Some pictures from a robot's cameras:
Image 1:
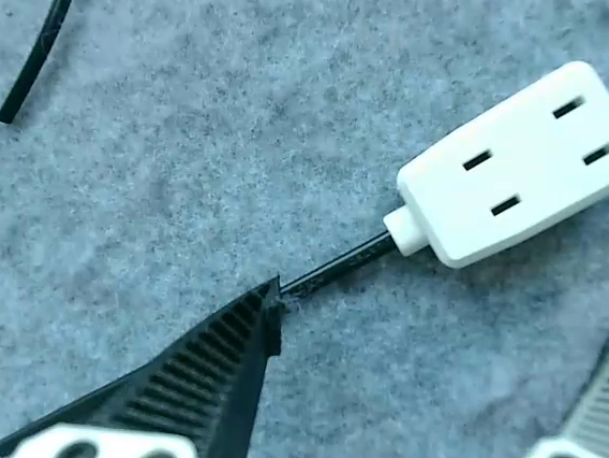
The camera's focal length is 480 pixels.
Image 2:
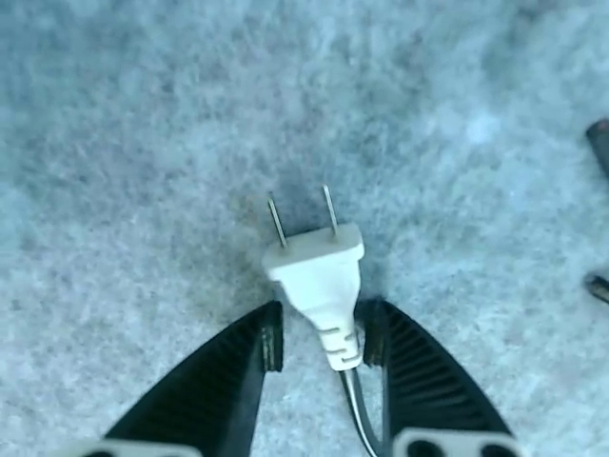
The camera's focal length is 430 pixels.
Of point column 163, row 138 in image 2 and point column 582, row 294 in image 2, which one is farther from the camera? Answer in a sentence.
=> Ranking point column 582, row 294 in image 2 and point column 163, row 138 in image 2 by depth, the farther comes out as point column 582, row 294 in image 2.
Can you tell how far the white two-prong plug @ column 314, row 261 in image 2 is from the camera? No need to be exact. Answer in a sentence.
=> The white two-prong plug @ column 314, row 261 in image 2 appears at a camera distance of 10 cm.
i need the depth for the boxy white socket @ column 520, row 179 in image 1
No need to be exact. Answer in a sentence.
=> The estimated depth of the boxy white socket @ column 520, row 179 in image 1 from the camera is 11 cm.
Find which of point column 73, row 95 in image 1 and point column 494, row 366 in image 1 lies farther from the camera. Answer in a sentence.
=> Of point column 73, row 95 in image 1 and point column 494, row 366 in image 1, the more remote from the camera is point column 73, row 95 in image 1.
